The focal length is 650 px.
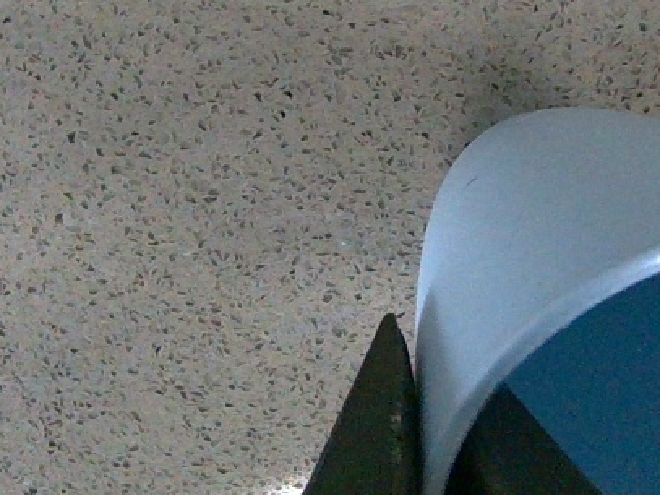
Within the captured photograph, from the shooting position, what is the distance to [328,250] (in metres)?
0.192

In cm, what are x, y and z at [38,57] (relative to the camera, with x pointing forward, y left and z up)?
(18.9, 8.6, 5.6)

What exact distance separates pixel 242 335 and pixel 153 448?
0.049 meters

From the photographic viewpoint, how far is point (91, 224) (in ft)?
0.651

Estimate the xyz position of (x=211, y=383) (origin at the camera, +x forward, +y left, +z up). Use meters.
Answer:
(0.205, 0.037, -0.042)

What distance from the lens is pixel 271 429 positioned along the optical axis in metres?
0.206

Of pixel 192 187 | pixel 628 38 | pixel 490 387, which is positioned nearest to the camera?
pixel 490 387

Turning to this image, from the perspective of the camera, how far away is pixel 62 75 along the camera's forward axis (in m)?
0.190

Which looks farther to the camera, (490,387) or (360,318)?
(360,318)

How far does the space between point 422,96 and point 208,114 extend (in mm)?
62

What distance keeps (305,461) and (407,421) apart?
142 millimetres

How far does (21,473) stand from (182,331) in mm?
75

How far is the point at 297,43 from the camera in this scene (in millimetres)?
180

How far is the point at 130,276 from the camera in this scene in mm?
201

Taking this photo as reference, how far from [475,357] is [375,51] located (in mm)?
127

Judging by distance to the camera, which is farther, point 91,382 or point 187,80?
point 91,382

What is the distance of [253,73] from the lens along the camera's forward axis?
18.3cm

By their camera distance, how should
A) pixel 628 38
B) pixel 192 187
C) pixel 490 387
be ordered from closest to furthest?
1. pixel 490 387
2. pixel 628 38
3. pixel 192 187

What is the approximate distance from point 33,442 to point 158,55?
131 mm

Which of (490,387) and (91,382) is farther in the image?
(91,382)

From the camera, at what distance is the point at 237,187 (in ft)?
0.627

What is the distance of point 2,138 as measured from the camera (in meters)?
0.196

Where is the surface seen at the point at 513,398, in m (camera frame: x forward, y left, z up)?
(0.077, -0.022, -0.018)
